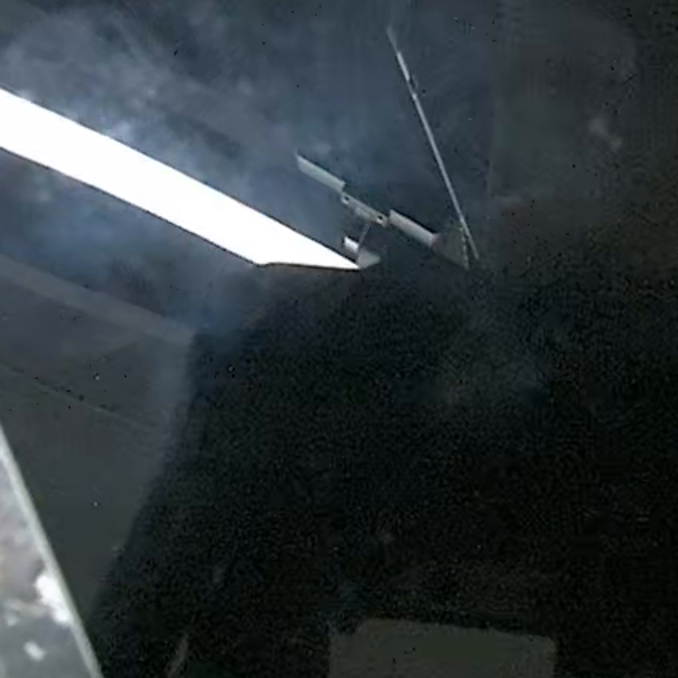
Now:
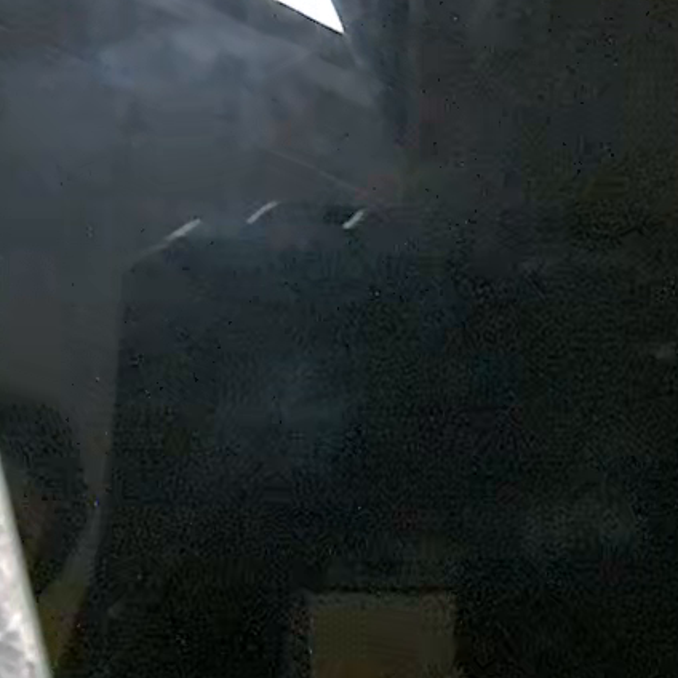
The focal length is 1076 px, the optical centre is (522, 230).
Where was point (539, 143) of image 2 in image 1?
moved
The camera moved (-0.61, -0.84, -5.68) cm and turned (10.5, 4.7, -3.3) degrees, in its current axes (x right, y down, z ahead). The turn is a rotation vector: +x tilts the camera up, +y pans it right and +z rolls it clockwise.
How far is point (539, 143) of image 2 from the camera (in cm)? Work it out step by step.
In image 1: it moved, so can't triangulate
Depth ≈ 7.1 cm
